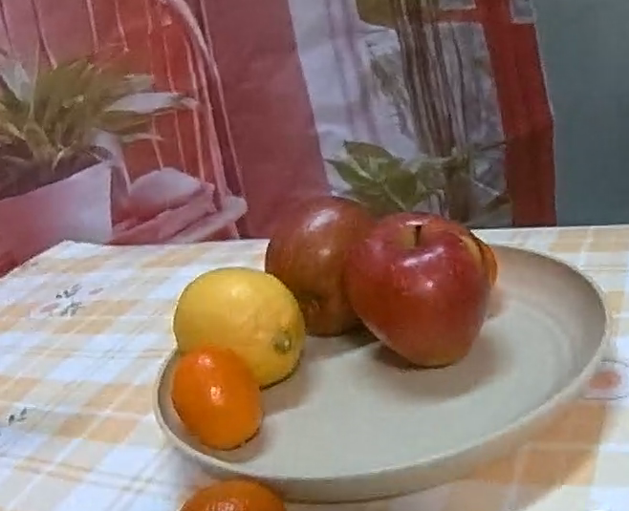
Which of these two is further from the camera: the spot at (136, 401), the spot at (32, 500)? Answer in a sentence.
=> Between the spot at (136, 401) and the spot at (32, 500), the one lying at greater depth is the spot at (136, 401).
What's the range from the camera to the spot at (15, 403)? Answer in a sentence.
=> The z-distance from the camera to the spot at (15, 403) is 38.4cm.
Which sits in front relative to the camera, the spot at (196, 70) or the spot at (253, 294)? Answer in a sentence.
=> Comparing the spot at (196, 70) and the spot at (253, 294), the smaller distance from the camera belongs to the spot at (253, 294).
Is the spot at (337, 273) set back farther from the camera than the spot at (19, 243)?
=> No
Determine the distance from the spot at (32, 500) to the spot at (19, 243). Answer in a sentence.
=> Taking depth into account, the spot at (32, 500) and the spot at (19, 243) are 49.1cm apart.
